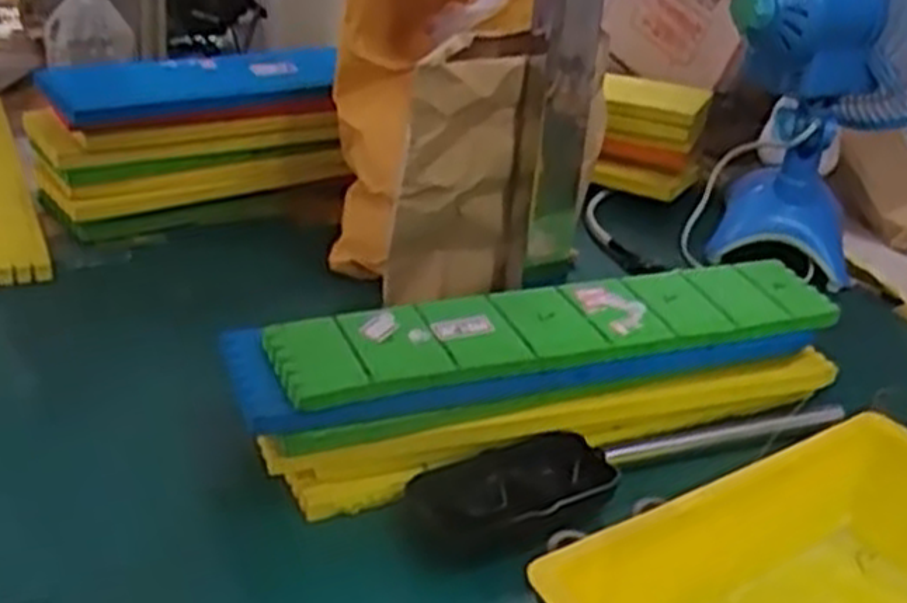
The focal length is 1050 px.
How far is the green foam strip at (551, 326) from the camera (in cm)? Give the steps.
Endpoints: (273, 373), (812, 286)
True size: about 31.5 cm
Size in the image = sqrt((812 - 273)^2 + (373 - 286)^2) = 546 px
Depth = focal length * true size / size in the image = 1050 * 31.5 / 546 = 60.6 cm
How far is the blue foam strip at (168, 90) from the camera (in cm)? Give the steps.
Endpoints: (45, 99), (334, 77)
True size: about 21.7 cm
Size in the image = sqrt((334 - 45)^2 + (99 - 77)^2) = 290 px
Depth = focal length * true size / size in the image = 1050 * 21.7 / 290 = 78.6 cm
